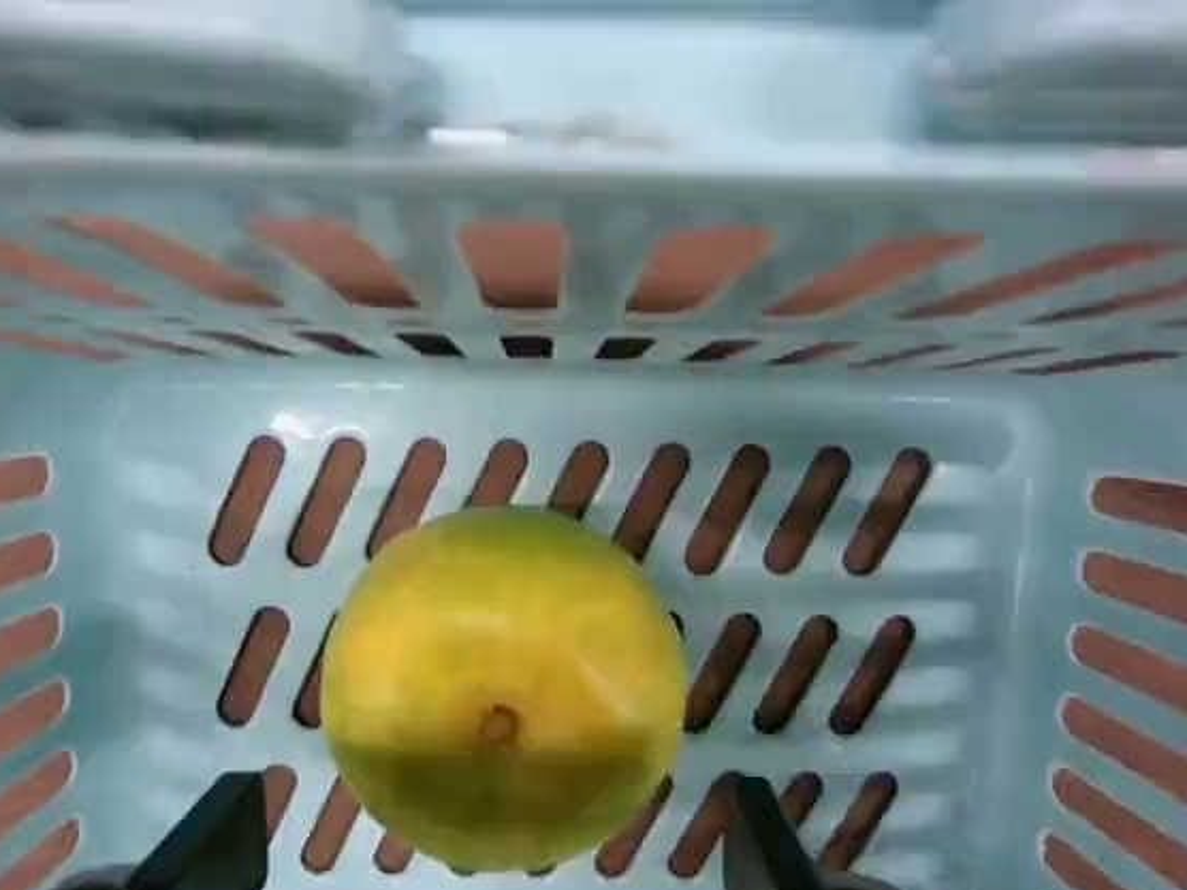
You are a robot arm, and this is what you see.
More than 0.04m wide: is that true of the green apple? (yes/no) Yes.
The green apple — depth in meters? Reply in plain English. Approximately 0.167m.
